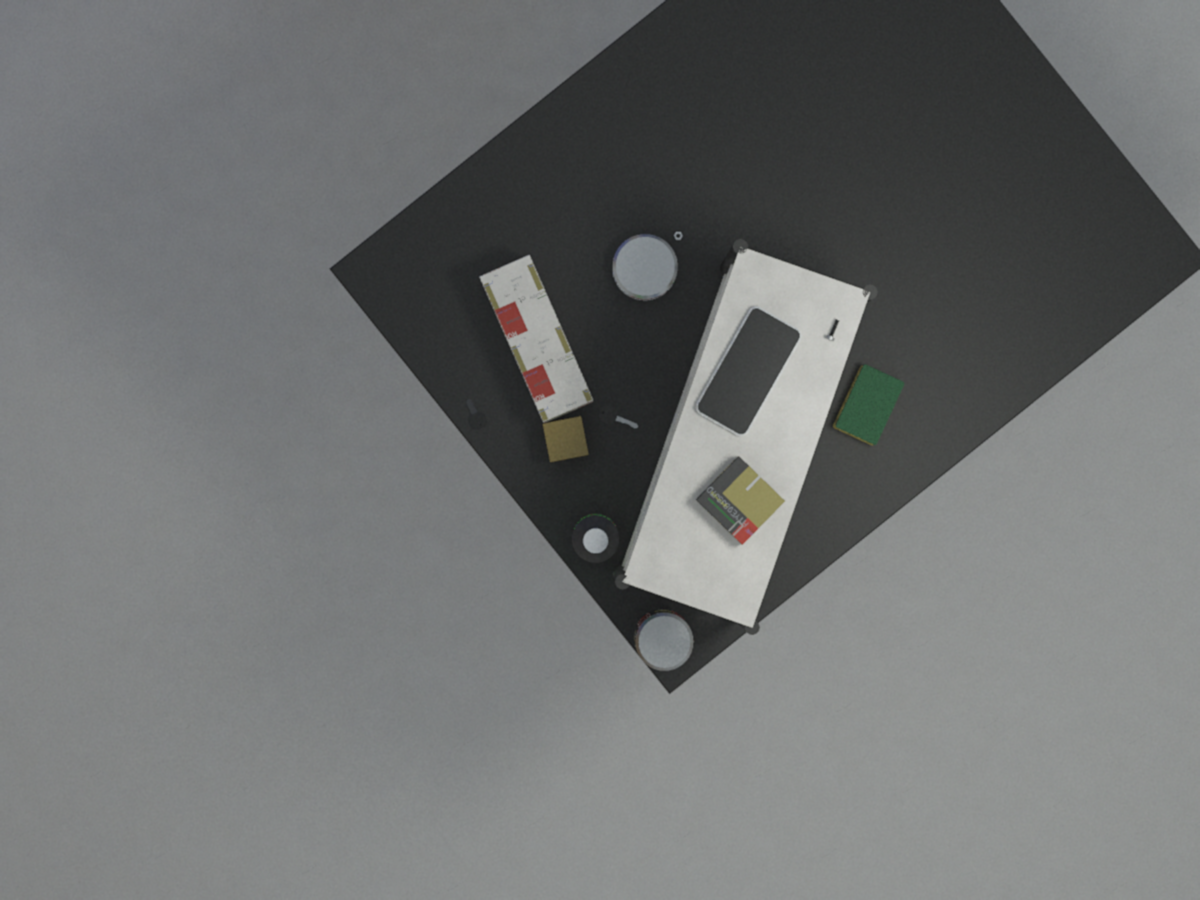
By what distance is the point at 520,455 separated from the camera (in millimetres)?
3306

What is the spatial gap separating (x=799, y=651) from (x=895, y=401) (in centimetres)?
92.1

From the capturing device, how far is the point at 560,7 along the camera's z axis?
411.1 centimetres

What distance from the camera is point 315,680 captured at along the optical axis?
4.098m

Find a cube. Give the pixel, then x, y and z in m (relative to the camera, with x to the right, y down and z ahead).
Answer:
(565, 439), at (-0.045, -0.014, 3.256)

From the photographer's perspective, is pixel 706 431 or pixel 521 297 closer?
pixel 706 431

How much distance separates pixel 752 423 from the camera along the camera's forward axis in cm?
299.3

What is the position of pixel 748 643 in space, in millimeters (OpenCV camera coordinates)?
(244, 318, 4101)

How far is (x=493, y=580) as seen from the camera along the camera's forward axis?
410.0cm

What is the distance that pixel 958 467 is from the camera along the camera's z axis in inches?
161.63

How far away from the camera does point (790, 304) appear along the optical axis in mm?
3002

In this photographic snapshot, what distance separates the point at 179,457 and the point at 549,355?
1.076 meters

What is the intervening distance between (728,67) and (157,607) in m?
1.416

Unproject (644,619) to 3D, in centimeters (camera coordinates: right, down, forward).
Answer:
(5.7, 21.8, 322.0)

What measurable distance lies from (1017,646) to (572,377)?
1203mm

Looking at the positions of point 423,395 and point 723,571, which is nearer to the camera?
point 723,571

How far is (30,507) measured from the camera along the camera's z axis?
4.099m

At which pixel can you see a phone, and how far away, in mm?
(748,371), 2993 mm

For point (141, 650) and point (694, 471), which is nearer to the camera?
point (694, 471)
